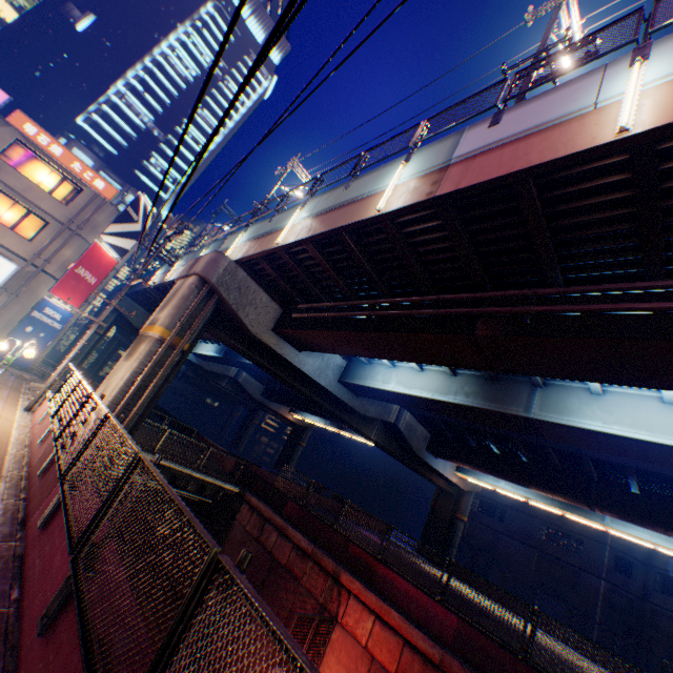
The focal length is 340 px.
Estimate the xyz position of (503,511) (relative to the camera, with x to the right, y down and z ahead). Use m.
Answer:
(19.67, 20.67, 39.72)

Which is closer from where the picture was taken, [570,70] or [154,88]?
[570,70]

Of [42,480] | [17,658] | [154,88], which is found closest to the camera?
[17,658]

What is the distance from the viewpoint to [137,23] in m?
46.9

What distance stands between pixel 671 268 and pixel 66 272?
28075 millimetres

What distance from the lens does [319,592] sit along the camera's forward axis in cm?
1294

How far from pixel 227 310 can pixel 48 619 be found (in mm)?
13613

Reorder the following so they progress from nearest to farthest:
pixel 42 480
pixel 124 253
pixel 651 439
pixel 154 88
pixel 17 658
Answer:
1. pixel 17 658
2. pixel 42 480
3. pixel 651 439
4. pixel 124 253
5. pixel 154 88

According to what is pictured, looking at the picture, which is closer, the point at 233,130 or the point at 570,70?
the point at 570,70

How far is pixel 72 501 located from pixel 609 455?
68.5 ft

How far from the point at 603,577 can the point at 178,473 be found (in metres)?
39.0

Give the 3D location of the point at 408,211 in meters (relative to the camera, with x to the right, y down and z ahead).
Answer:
(1.80, -3.12, 8.43)

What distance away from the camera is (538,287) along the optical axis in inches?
341

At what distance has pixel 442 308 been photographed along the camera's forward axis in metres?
10.4

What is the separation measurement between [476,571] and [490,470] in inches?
1089

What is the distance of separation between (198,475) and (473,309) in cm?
1585

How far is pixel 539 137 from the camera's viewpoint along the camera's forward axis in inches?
257

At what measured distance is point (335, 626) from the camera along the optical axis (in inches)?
469

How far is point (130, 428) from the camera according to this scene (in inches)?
536

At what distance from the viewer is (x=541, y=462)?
21016 millimetres

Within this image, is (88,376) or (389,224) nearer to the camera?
(389,224)

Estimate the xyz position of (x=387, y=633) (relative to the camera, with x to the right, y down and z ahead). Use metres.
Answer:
(1.63, 9.51, 10.77)

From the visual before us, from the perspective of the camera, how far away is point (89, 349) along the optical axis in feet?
111
